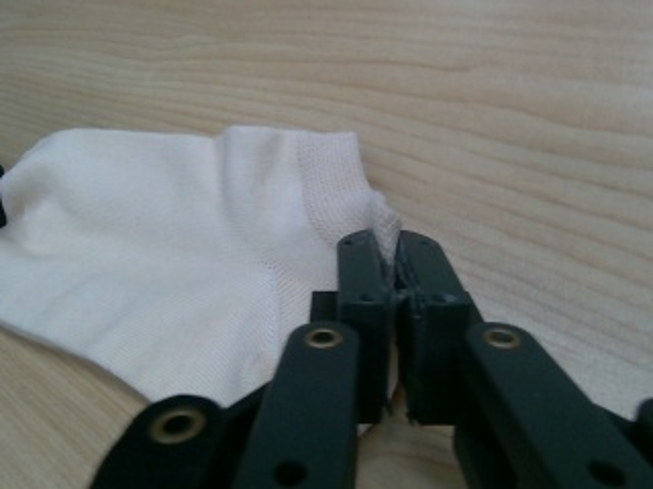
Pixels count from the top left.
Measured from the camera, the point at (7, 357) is 156 millimetres away.
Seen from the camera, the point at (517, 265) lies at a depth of 112 millimetres.
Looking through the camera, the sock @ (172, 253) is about 133 millimetres away.
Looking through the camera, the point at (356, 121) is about 159 millimetres away.
